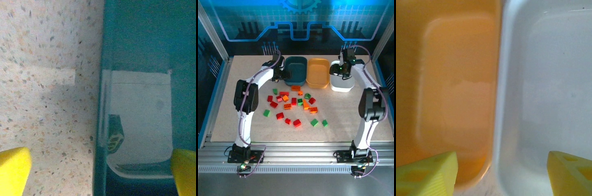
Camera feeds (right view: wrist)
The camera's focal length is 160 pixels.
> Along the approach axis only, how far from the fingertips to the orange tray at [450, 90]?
About 15.7 cm along the axis.
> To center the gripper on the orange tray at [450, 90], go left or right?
Pretty sure it's left.
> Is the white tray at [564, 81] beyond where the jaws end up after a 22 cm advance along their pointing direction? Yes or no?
No.
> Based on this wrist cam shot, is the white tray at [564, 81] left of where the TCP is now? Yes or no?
No.
